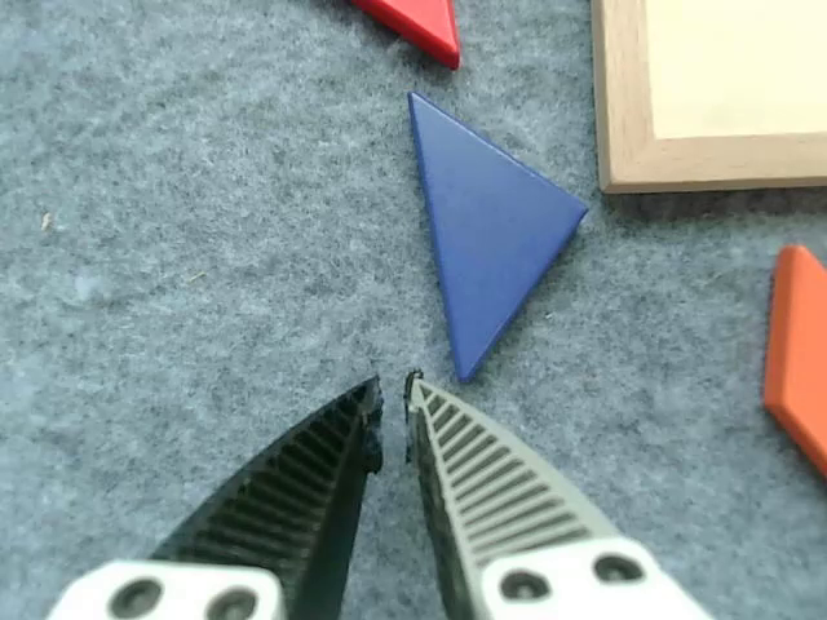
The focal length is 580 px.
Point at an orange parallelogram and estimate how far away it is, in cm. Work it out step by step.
Pixel: (799, 349)
Edge pixels: (795, 246), (795, 442)
Size in pixels = 442 − 246 = 196 px
Actual size ≈ 4.2 cm
Distance from the camera = focal length × actual size ÷ size in pixels = 580 × 4.2 ÷ 196 = 12.4 cm
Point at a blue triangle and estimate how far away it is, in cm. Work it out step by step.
Pixel: (485, 246)
Edge pixels: (432, 238), (585, 210)
Size in pixels = √((585 − 432)² + (238 − 210)²) = 156 px
Actual size ≈ 3.3 cm
Distance from the camera = focal length × actual size ÷ size in pixels = 580 × 3.3 ÷ 156 = 12.3 cm
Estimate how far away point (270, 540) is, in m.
0.084
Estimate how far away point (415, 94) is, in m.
0.129
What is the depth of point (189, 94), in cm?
14.0
